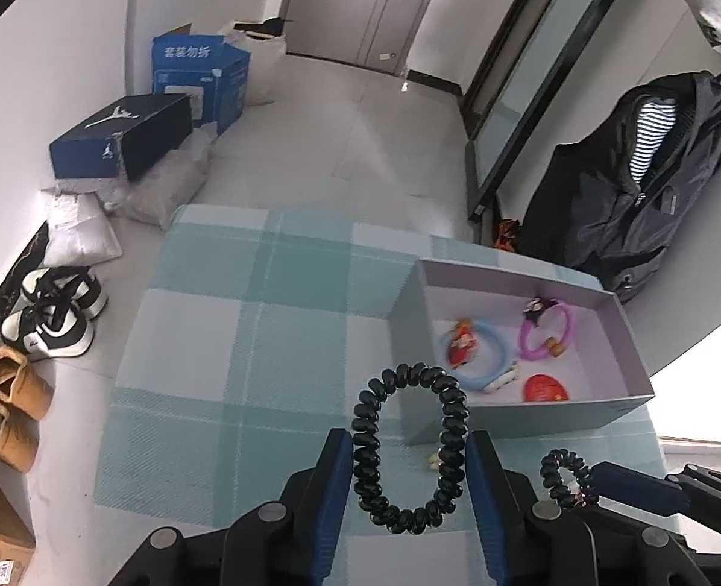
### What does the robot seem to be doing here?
Handling hair ties, perhaps putting them in a box

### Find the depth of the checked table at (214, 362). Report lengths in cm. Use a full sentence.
The camera sees the checked table at (214, 362) at a depth of 21 centimetres.

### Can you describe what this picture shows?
A robot gripper stretches a black coiled hair tie over a table with a checked cloth, near an open box of colourful hair ties, with shoes, boxes and bags on the floor behind and a dark bag or jacket hanging on the right.

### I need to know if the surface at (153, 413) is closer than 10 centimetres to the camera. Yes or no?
no

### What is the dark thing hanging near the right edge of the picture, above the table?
A black bag or jacket

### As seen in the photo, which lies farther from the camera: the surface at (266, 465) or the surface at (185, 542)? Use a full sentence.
Of the surface at (266, 465) and the surface at (185, 542), the one farther from the camera is the surface at (266, 465).

